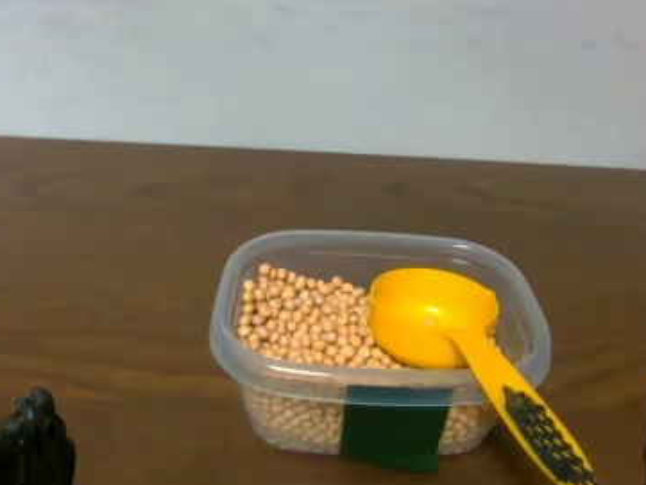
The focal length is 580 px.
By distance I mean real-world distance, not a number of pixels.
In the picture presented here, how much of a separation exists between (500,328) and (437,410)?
7.5 cm

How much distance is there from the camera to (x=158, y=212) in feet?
1.616

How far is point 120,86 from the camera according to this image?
22.78 inches

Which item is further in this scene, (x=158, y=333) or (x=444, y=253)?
(x=158, y=333)

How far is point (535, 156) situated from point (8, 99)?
0.553 metres

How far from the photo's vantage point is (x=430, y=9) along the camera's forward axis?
1.829ft

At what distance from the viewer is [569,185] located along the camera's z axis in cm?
60.3

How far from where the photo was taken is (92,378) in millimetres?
327

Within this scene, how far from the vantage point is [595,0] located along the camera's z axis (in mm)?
561

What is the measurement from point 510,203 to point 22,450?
20.63 inches

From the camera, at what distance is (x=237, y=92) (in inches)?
23.15

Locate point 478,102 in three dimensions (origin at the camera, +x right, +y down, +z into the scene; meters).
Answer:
(0.165, -0.147, 0.607)

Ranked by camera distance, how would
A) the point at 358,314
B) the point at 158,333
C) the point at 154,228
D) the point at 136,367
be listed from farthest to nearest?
the point at 154,228, the point at 158,333, the point at 136,367, the point at 358,314

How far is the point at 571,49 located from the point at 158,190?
43.3cm

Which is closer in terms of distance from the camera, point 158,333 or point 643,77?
point 158,333

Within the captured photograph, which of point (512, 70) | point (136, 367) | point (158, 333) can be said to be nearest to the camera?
point (136, 367)

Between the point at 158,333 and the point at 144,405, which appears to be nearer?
the point at 144,405

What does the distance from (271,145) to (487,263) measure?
13.79 inches

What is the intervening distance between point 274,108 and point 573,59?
31.3 cm

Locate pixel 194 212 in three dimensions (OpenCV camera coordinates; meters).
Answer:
(-0.108, -0.026, 0.496)

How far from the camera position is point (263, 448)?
0.294 m

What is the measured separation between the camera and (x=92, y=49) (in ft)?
1.832

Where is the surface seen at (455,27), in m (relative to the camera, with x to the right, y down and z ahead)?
(0.131, -0.212, 0.567)
